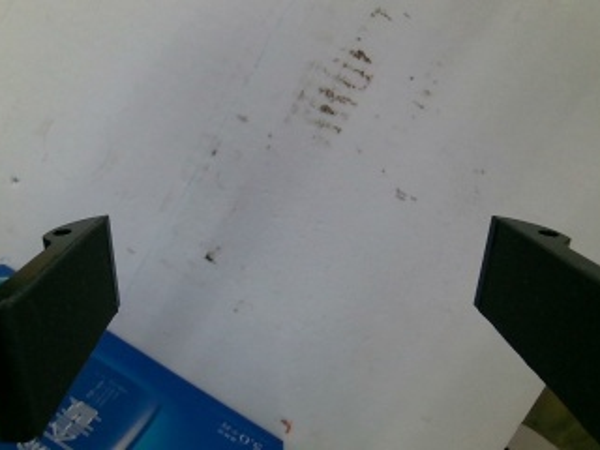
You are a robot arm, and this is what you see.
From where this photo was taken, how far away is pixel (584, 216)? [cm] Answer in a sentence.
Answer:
It's 30.9 cm away.
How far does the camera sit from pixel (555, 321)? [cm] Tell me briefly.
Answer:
About 8.3 cm.
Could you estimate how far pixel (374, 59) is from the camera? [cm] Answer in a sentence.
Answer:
Its depth is about 29.5 cm.
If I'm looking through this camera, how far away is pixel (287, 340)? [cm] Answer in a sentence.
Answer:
It's about 29.6 cm away.
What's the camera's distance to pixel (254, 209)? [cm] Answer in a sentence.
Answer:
That's 29.2 cm.
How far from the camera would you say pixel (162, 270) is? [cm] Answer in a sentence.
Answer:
The depth is 28.9 cm.
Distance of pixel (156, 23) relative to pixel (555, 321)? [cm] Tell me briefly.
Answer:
roughly 30.1 cm
